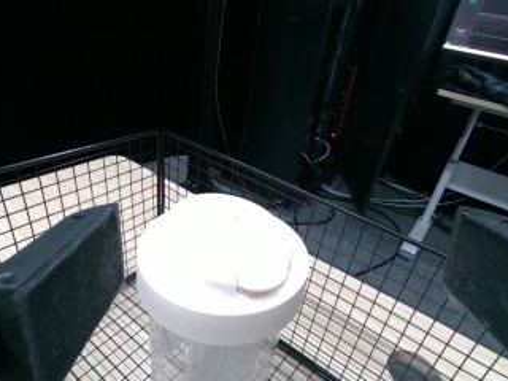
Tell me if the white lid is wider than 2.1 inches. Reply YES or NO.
YES.
